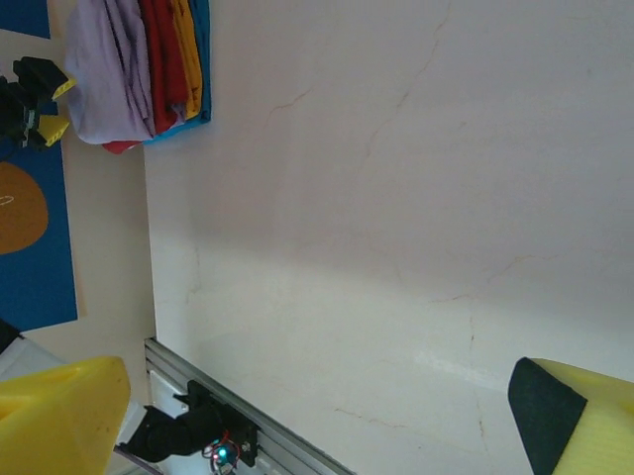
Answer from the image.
The z-distance from the camera to the tee seen at (99, 69) is 508 millimeters.
The z-distance from the camera to point (391, 347) is 376 millimeters.
The z-distance from the camera to point (601, 335) is 253 millimeters.
The z-distance from the camera to point (385, 79) is 351 millimeters.
